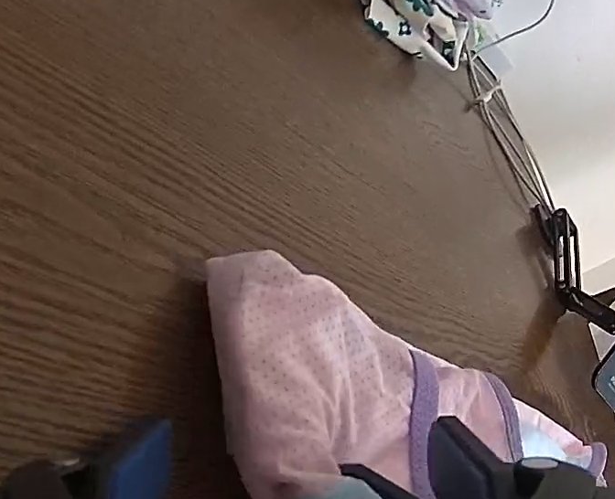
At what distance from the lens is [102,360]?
16.4 cm

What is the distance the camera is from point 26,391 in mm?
141

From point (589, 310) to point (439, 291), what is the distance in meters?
0.273

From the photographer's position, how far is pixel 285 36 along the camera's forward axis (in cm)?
34.7

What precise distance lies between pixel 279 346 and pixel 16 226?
0.074 m

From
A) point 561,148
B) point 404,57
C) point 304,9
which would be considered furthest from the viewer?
point 561,148

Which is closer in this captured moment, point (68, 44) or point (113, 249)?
point (113, 249)

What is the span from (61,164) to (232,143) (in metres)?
0.088

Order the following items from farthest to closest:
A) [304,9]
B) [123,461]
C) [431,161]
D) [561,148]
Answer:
[561,148] > [431,161] > [304,9] > [123,461]

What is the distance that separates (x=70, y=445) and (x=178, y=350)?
48 mm

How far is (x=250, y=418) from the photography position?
0.163 metres

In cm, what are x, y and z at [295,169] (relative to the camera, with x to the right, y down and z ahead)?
(-0.5, -3.4, 28.8)

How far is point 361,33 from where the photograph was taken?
45.5 cm

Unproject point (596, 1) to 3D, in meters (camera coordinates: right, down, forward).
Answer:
(0.390, -0.339, 0.823)

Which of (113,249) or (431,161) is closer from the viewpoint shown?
(113,249)

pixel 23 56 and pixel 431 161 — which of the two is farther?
pixel 431 161

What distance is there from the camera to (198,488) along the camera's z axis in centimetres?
16.9

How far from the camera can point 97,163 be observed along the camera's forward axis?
0.631 feet

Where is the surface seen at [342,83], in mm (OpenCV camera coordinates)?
(20, -95, 381)

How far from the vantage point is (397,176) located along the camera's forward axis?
1.266 feet

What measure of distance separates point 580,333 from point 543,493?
0.572 metres

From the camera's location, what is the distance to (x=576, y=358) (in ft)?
1.841
